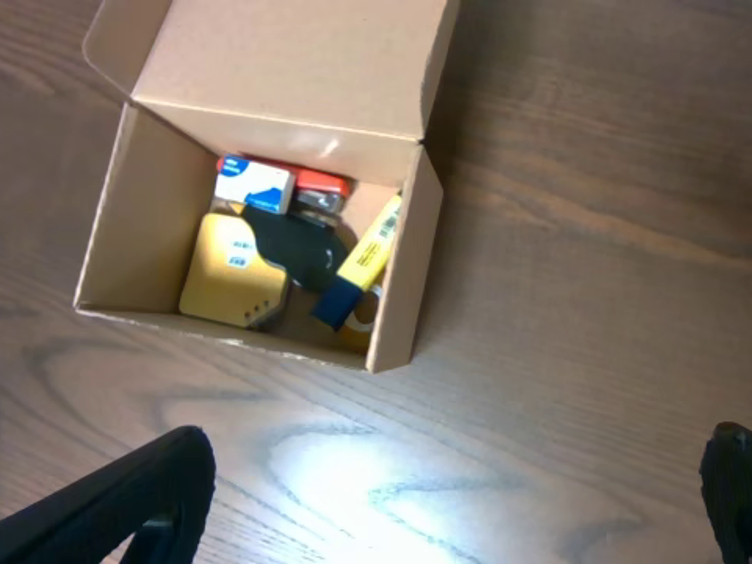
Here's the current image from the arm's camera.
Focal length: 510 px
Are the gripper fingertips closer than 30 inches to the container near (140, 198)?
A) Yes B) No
A
